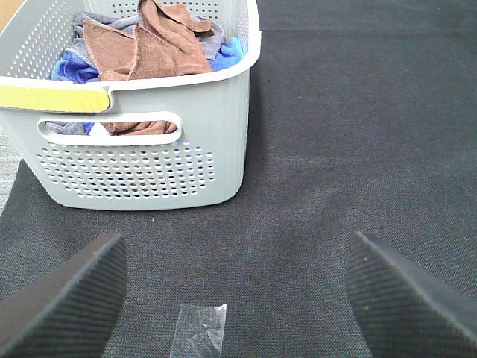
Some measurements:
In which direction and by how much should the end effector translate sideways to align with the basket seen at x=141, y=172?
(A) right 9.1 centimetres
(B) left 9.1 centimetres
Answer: B
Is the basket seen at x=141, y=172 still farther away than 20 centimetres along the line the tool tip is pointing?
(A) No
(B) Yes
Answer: B
